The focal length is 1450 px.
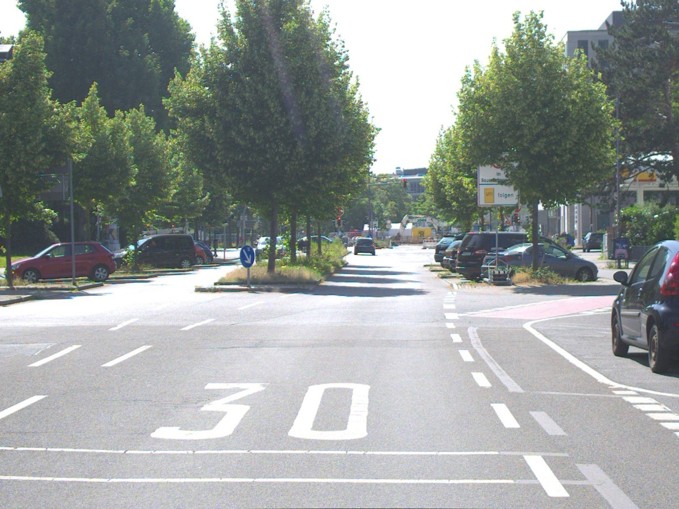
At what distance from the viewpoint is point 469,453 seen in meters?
10.2

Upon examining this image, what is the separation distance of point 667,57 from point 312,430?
67235 millimetres

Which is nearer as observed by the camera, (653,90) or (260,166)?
(260,166)

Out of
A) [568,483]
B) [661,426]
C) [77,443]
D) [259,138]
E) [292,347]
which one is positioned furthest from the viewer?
[259,138]

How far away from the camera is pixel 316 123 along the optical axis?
42653 mm

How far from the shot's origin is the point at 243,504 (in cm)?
827

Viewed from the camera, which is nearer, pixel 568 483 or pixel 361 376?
pixel 568 483

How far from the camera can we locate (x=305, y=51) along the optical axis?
4363 centimetres

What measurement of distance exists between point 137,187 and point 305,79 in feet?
48.9

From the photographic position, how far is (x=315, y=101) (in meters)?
42.3

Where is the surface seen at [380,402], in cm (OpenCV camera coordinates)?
(37, 133, 1311)

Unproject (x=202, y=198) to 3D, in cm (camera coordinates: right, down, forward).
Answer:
(-727, -297, 7739)

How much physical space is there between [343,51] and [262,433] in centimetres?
3390

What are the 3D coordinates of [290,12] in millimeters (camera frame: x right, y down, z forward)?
(-1466, -7181, 43343)

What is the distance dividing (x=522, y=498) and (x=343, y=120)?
1354 inches

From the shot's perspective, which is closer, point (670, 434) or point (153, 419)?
point (670, 434)

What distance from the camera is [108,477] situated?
30.2 feet

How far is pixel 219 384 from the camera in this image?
14629 mm

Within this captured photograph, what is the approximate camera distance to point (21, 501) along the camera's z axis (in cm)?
826

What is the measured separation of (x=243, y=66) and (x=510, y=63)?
7.98 meters

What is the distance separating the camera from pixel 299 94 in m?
42.3

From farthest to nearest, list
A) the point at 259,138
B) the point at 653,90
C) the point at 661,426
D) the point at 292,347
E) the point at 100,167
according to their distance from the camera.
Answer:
1. the point at 653,90
2. the point at 100,167
3. the point at 259,138
4. the point at 292,347
5. the point at 661,426

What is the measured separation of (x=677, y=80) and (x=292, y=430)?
69569 mm
